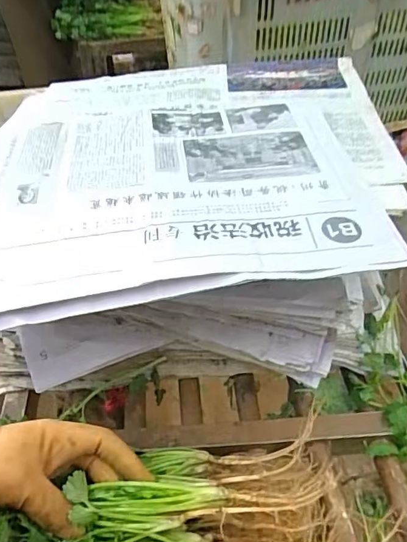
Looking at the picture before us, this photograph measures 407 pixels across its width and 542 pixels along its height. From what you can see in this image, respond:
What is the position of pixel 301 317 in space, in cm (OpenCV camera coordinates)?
(8.5, 4.1, 43.2)

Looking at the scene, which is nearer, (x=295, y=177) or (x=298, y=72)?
(x=295, y=177)

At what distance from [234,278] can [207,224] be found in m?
0.060

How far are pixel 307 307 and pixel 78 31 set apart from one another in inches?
49.21

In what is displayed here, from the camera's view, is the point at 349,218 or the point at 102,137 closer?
the point at 349,218

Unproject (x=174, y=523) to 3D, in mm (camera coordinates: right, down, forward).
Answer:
(-21, 180, 338)

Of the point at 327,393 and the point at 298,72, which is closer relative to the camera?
the point at 327,393

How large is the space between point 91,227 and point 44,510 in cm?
22.2

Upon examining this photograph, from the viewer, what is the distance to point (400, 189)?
441 mm

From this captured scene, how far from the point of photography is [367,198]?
43.5 centimetres

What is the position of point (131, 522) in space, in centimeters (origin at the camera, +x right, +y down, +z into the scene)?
(-5.2, 18.2, 34.0)

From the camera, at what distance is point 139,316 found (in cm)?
48.7

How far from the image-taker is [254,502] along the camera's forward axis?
35.1 centimetres

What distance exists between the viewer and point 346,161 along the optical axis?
0.479 m

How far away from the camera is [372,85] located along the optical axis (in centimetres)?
102.5

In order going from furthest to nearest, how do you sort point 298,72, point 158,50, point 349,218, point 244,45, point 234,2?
1. point 158,50
2. point 244,45
3. point 234,2
4. point 298,72
5. point 349,218

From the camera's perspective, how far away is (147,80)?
2.077 feet

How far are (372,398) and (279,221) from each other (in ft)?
0.721

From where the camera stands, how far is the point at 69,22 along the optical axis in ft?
4.340

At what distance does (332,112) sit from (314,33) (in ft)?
1.459

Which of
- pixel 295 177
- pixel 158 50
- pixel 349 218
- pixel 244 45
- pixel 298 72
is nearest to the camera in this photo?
pixel 349 218

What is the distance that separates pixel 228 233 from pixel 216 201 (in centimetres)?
4.1

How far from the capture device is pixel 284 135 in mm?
512
